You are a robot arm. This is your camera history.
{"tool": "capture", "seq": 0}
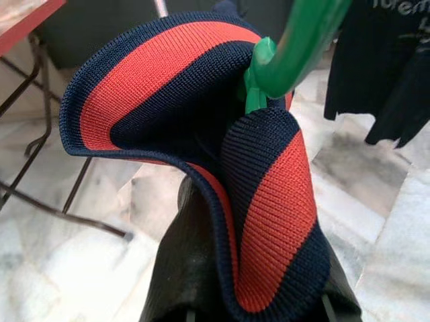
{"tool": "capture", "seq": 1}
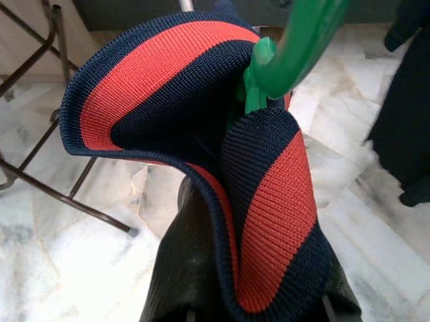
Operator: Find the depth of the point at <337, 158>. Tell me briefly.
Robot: It's 0.894 m away.
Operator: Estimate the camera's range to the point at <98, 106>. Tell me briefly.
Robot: Estimated at 0.069 m.
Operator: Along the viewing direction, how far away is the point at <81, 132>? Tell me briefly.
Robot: The camera is 0.072 m from the point at <81, 132>.
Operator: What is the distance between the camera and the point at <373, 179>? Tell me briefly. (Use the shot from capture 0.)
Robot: It's 0.945 m away.
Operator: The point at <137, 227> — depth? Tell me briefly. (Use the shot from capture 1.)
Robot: 0.837 m, roughly.
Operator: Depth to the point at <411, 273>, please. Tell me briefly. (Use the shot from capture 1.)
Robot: About 0.686 m.
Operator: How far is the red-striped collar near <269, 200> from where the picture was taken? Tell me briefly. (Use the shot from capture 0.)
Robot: Around 0.054 m.
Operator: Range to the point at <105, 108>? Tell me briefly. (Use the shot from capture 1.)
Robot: Around 0.070 m.
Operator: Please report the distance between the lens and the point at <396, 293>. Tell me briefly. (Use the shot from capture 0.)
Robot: About 0.722 m from the camera.
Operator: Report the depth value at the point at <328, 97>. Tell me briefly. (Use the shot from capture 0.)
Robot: Looks like 0.886 m.
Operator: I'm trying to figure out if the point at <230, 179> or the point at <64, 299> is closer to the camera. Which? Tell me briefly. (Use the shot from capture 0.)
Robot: It's the point at <230, 179>.
